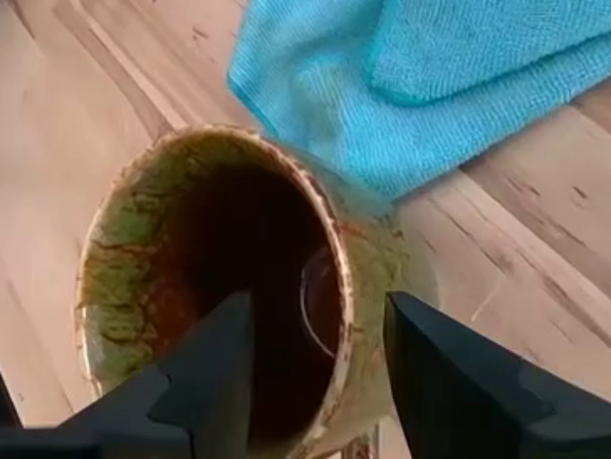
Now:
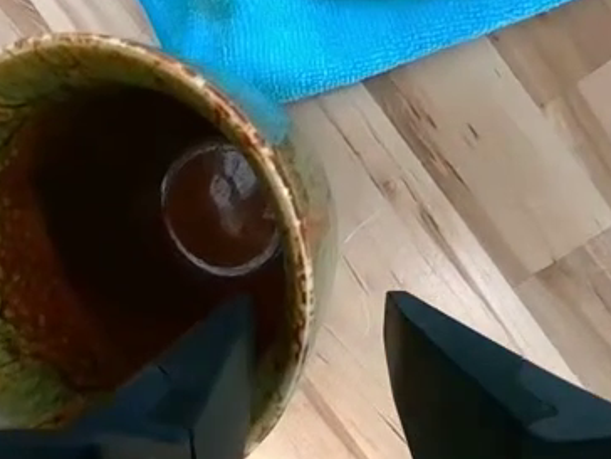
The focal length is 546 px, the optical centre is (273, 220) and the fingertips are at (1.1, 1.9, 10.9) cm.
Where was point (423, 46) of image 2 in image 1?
[505, 124]
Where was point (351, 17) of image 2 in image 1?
[437, 116]
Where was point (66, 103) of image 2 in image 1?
[193, 192]
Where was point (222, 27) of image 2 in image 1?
[330, 144]
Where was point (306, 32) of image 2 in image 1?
[400, 136]
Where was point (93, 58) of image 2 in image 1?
[198, 144]
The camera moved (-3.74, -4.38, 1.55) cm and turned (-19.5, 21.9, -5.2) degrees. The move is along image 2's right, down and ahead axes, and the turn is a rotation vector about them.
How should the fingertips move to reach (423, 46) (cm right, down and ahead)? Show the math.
Same point in image 1: (505, 124)
Lens distortion: small
With the camera's turn undone = (505, 124) rotated by (19.5, -21.9, 5.2) degrees = (312, -57)
Parallax in x = 312 - 423 = -111 px
Pixels from centre = 312 - 273 = 39 px
Depth = (focal length * move right - pixels from centre * move ahead) / parallax = (546 * (-3.74) - 39 * 1.55) / (-111) = (-2042.04 - 60.45) / (-111) = -2102.49 / (-111) = 18.9 cm
Right of the camera = (x - centre x) * depth / focal length = (423 - 273) * 18.9 / 546 = 5.2 cm
Down from the camera = (y - centre y) * depth / focal length = (46 - 220) * 18.9 / 546 = -6.0 cm
Offset = (right, down, depth) - fingertips = (5.2, -6.0, 18.9) - (1.1, 1.9, 10.9) = (4.1, -7.9, 8.0) cm
Between the fingers? no
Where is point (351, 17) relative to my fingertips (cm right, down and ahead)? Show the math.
Same point in image 1: (437, 116)
Lens distortion: small
With the camera's turn undone = (437, 116) rotated by (19.5, -21.9, 5.2) degrees = (247, -83)
Parallax in x = 247 - 351 = -104 px
Pixels from centre = 247 - 273 = -26 px
Depth = (focal length * move right - pixels from centre * move ahead) / parallax = (546 * (-3.74) - (-26) * 1.55) / (-104) = (-2042.04 - (-40.3)) / (-104) = -2001.74 / (-104) = 19.2 cm
Right of the camera = (x - centre x) * depth / focal length = (351 - 273) * 19.2 / 546 = 2.7 cm
Down from the camera = (y - centre y) * depth / focal length = (17 - 220) * 19.2 / 546 = -7.1 cm
Offset = (right, down, depth) - fingertips = (2.7, -7.1, 19.2) - (1.1, 1.9, 10.9) = (1.6, -9.0, 8.3) cm
Between the fingers? no
